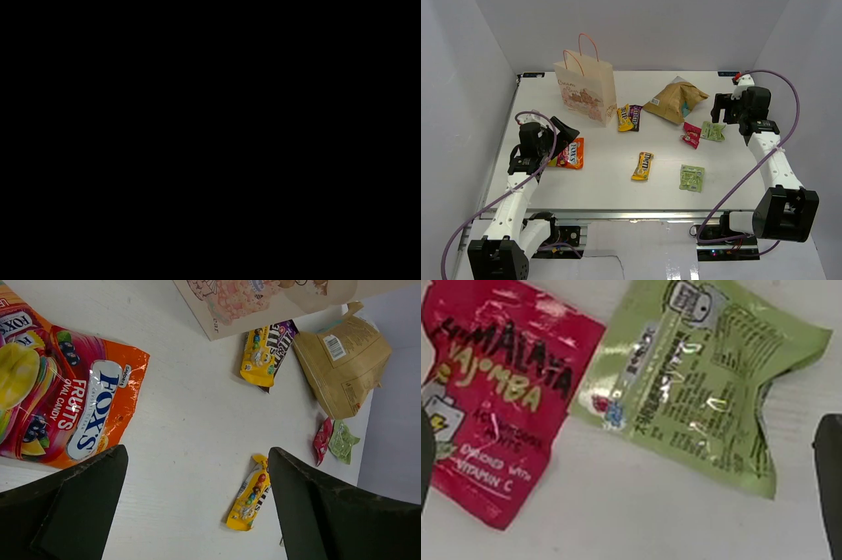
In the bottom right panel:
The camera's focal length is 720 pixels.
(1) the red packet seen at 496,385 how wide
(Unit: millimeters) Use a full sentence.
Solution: A gripper closing on the red packet seen at 496,385 needs an opening of about 64 mm.
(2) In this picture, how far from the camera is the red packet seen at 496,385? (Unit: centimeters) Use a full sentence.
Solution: From where the picture was taken, the red packet seen at 496,385 is about 31.9 cm away.
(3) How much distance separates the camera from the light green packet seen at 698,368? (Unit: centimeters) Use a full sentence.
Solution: The light green packet seen at 698,368 has a depth from the camera of 32.2 cm.
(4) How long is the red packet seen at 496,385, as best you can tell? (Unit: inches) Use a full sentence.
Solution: The real-world length of the red packet seen at 496,385 comes to approximately 3.9 in.
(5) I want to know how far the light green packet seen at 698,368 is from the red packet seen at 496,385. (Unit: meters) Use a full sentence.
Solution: The segment joining the light green packet seen at 698,368 and the red packet seen at 496,385 has a length of 0.090 m.
